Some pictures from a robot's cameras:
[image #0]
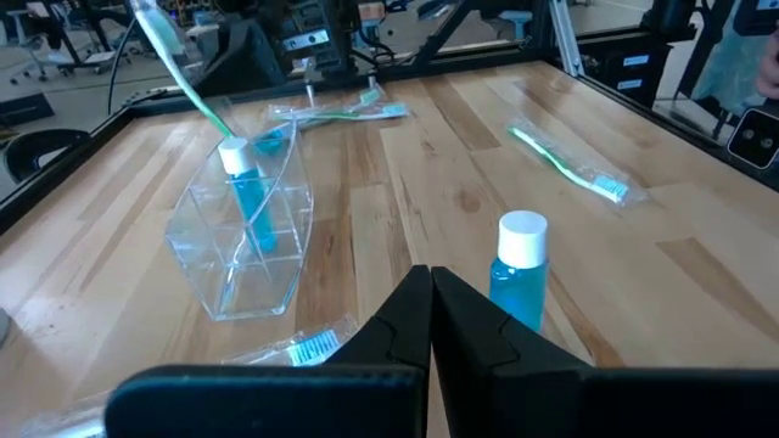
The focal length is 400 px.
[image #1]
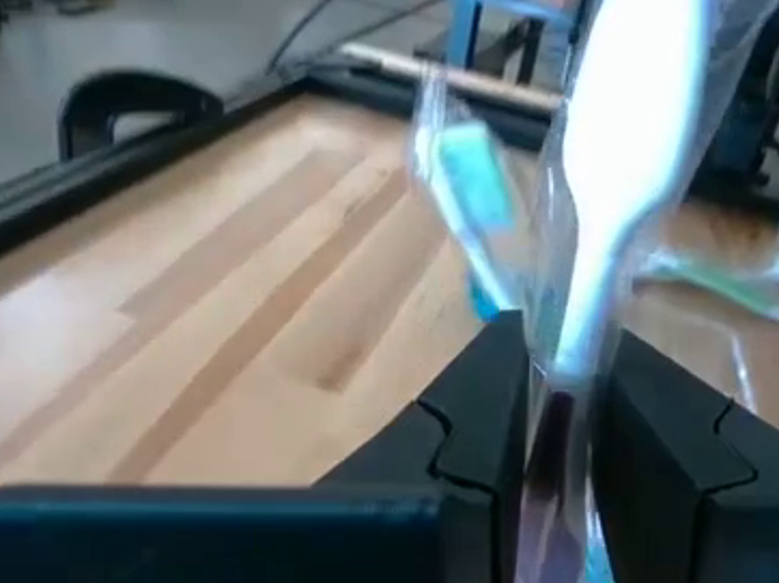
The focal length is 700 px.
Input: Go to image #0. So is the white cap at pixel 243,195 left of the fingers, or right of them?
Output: left
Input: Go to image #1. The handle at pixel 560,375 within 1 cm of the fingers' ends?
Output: no
